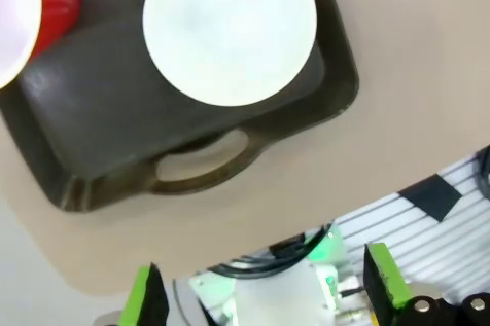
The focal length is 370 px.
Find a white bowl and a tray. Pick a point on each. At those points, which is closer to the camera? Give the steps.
White bowl: pixel (231, 10), depth ≈ 23.3 cm
Tray: pixel (94, 117), depth ≈ 30.0 cm
Depths: 23.3 < 30.0
Closer to the camera: white bowl
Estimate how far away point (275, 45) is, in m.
0.242
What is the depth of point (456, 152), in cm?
34.5
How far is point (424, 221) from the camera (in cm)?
54.6
